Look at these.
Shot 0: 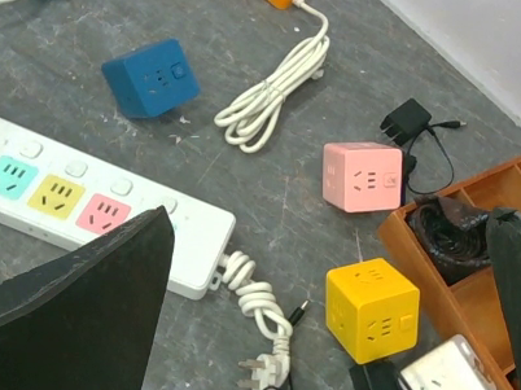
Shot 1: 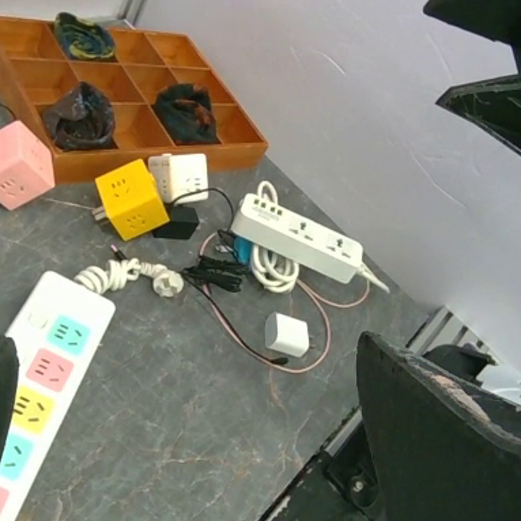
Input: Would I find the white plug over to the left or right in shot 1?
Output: left
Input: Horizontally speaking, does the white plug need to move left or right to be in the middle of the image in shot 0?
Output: left
